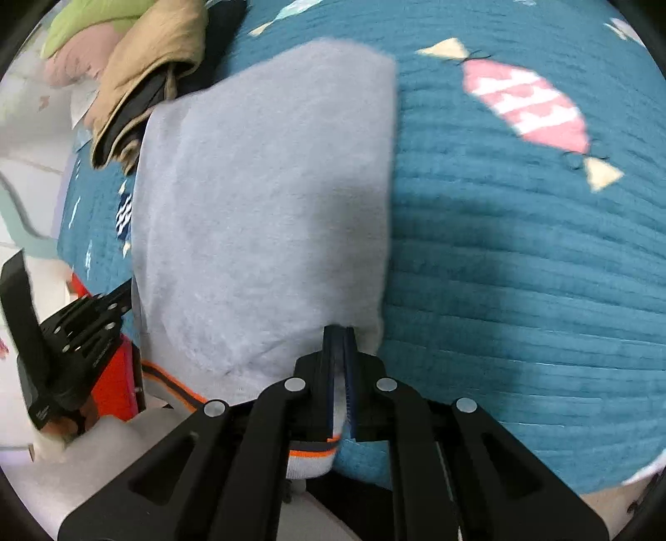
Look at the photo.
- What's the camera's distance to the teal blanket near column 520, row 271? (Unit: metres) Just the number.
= 0.113
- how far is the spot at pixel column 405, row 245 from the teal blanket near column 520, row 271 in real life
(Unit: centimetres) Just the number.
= 6.9
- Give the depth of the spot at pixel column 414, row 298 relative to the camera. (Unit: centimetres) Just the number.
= 13.7
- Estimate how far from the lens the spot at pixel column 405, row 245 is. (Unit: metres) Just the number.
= 0.141
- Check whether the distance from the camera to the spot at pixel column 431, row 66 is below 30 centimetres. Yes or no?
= yes
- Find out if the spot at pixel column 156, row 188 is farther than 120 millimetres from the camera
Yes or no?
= yes
